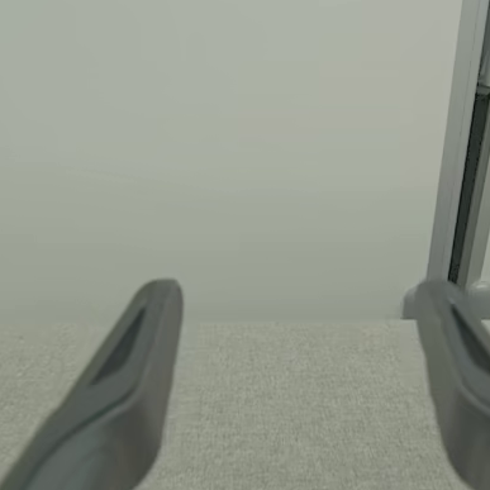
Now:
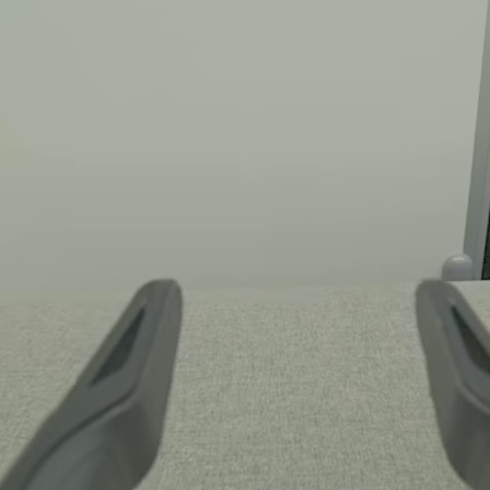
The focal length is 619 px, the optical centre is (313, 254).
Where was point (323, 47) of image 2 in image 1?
[290, 70]
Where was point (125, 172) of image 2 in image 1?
[80, 189]
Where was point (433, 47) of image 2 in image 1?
[402, 76]
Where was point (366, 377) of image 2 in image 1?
[320, 430]
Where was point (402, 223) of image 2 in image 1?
[365, 251]
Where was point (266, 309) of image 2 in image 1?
[218, 347]
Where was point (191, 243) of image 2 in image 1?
[147, 265]
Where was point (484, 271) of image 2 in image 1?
hidden
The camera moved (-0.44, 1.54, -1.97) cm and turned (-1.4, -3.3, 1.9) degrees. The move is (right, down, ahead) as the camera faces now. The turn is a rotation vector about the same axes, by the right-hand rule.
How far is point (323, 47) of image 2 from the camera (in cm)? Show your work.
Same point in image 1: (290, 70)
Lens distortion: small
Corrected for the turn = (290, 70) rotated by (1.4, 3.3, -1.9) degrees = (319, 54)
Parallax in y = 54 − 47 = 7 px, too small to triangulate
Estimated depth ≈ 69.8 cm
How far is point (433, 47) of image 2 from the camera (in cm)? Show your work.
Same point in image 1: (402, 76)
Lens distortion: small
Corrected for the turn = (402, 76) rotated by (1.4, 3.3, -1.9) degrees = (433, 54)
Parallax in y = 54 − 47 = 7 px, too small to triangulate
Estimated depth ≈ 70.3 cm
